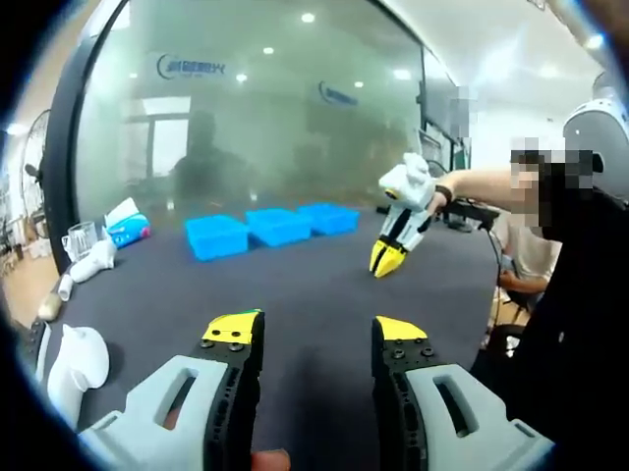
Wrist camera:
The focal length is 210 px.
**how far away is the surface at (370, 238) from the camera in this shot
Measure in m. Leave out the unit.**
0.53

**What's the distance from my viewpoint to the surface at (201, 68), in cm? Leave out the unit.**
43

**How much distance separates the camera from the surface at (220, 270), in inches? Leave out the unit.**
13

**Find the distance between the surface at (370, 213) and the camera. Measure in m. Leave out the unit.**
0.87

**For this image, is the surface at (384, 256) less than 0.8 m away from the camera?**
Yes.

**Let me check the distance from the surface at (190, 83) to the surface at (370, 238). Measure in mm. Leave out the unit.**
723

